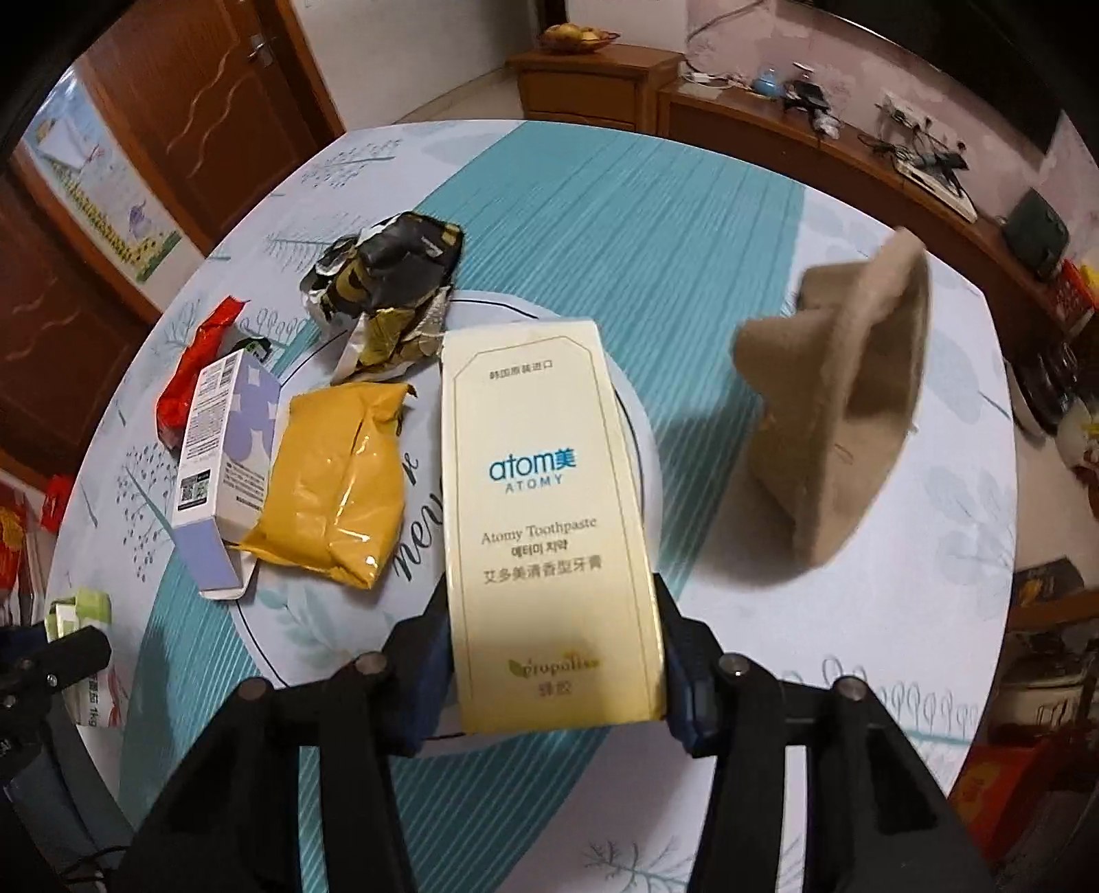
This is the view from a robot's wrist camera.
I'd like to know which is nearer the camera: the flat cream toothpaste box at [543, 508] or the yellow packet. the flat cream toothpaste box
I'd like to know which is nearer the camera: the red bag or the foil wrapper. the foil wrapper
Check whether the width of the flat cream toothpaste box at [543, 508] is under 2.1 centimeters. no
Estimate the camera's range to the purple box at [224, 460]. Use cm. about 13.4 centimeters
